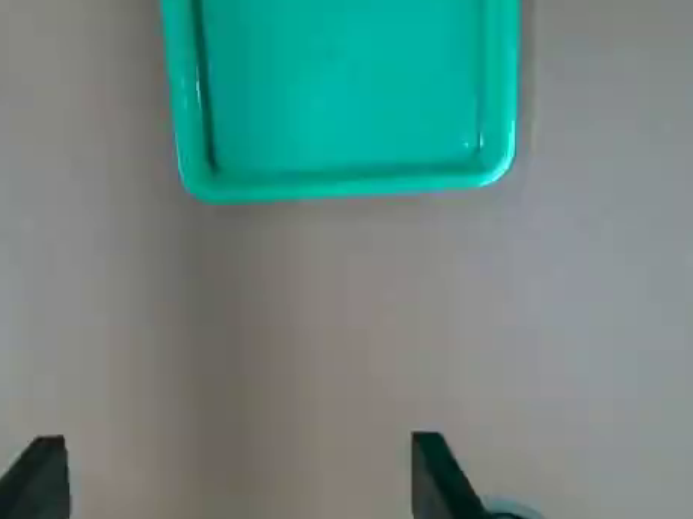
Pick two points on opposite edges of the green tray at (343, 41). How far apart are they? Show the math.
Real size ≈ 33.6 cm
Edges: (167, 66), (518, 38)
Size in pixels = √((518 − 167)² + (66 − 38)²) = 352 px
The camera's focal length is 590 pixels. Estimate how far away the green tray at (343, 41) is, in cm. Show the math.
Depth = focal length × real size / size in pixels = 590 × 33.6 / 352 = 56.3 cm
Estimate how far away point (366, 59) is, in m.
0.584
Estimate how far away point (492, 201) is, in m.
0.613
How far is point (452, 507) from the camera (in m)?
0.105
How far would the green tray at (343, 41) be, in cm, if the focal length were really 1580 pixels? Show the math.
Depth = focal length × real size / size in pixels = 1580 × 33.6 / 352 = 150.8 cm
